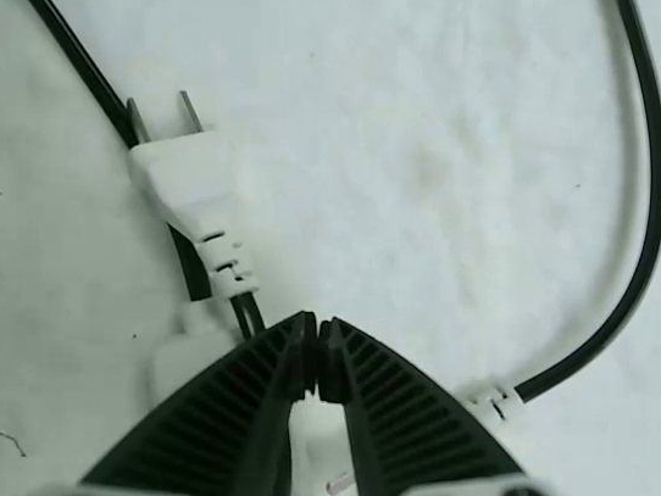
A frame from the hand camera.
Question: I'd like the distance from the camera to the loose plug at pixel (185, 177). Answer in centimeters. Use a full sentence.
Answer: Measured from the camera, the loose plug at pixel (185, 177) is 13.7 cm away.

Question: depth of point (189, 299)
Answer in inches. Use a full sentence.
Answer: From where the picture was taken, point (189, 299) is about 5.8 in away.

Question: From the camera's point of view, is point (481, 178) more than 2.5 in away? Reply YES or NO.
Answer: YES.

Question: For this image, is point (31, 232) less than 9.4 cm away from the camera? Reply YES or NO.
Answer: NO.

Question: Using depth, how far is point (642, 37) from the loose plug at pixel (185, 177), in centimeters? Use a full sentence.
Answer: The loose plug at pixel (185, 177) lies at a distance from point (642, 37) of about 12.5 cm.

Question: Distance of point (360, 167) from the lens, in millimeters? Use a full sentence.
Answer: The camera sees point (360, 167) at a depth of 151 mm.

